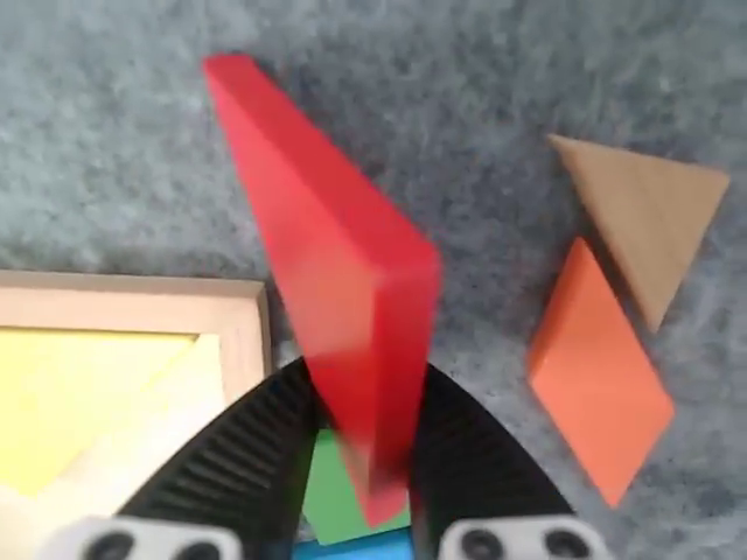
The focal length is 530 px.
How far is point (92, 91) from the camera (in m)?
0.106
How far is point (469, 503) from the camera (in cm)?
8.2
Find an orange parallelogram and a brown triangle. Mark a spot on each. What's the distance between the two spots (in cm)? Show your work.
Orange parallelogram: pixel (598, 372), depth ~ 11.8 cm
Brown triangle: pixel (649, 203), depth ~ 10.2 cm
Offset across the image ~ 3.6 cm
Depth offset = 11.8 - 10.2 = 1.6 cm
Straight-line distance = sqrt(offset across the image**2 + depth offset**2) = sqrt(3.6**2 + 1.6**2) = 3.9 cm
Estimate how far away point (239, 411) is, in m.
0.098
